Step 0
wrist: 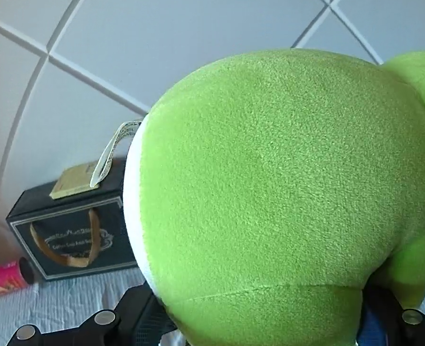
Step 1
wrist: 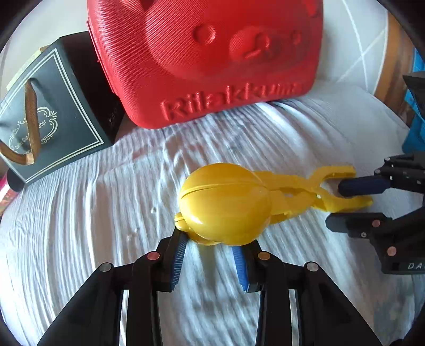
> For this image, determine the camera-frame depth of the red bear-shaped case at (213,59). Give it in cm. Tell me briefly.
That's 11.6 centimetres.
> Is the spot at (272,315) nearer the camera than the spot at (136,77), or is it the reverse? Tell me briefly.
It's the spot at (272,315).
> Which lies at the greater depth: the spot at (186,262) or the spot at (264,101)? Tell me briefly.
That would be the spot at (264,101).
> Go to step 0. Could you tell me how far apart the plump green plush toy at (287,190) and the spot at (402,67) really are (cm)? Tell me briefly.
Just about 8.2 centimetres.
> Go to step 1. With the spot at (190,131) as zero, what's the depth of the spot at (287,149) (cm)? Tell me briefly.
Roughly -2.9 centimetres.
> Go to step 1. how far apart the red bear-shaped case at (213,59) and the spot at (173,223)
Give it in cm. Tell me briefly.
About 15.3 centimetres.
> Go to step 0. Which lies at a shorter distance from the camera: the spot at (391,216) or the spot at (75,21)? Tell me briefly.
The spot at (391,216) is nearer the lens.
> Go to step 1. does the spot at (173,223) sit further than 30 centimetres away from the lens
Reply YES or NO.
NO
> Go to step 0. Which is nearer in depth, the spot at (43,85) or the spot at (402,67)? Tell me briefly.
Closer: the spot at (402,67)
